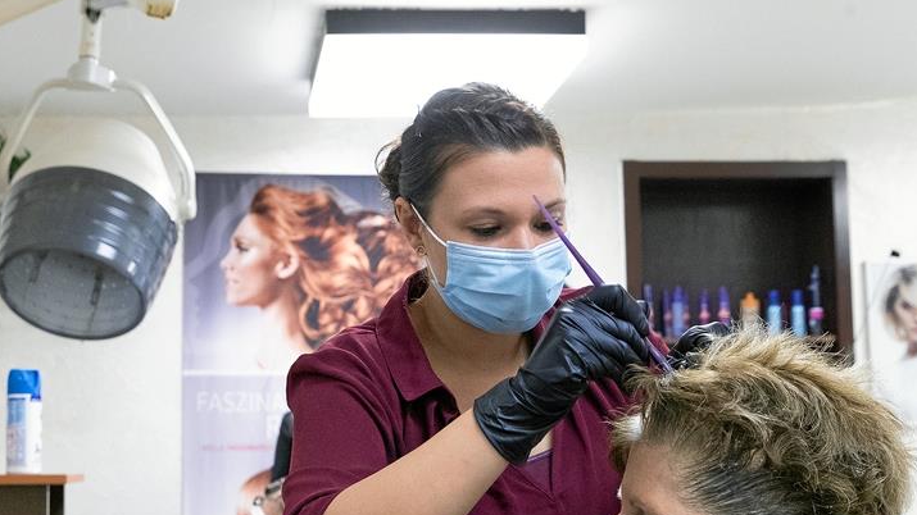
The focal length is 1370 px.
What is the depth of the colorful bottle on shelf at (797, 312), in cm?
530.7
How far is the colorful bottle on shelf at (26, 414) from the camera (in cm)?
307.4
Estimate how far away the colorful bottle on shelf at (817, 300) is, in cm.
531.2
